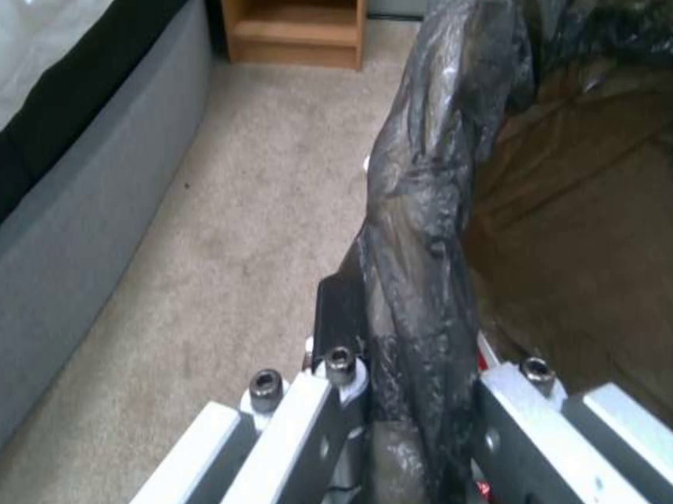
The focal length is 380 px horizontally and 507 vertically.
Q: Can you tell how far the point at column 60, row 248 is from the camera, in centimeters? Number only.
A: 57.0
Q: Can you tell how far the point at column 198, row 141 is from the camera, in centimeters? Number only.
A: 93.7
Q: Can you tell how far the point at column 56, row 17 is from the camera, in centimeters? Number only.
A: 48.6
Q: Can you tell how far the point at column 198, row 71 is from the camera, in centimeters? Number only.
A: 95.2
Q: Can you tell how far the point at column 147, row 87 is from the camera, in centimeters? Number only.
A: 73.9
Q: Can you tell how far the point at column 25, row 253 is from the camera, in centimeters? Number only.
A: 51.4
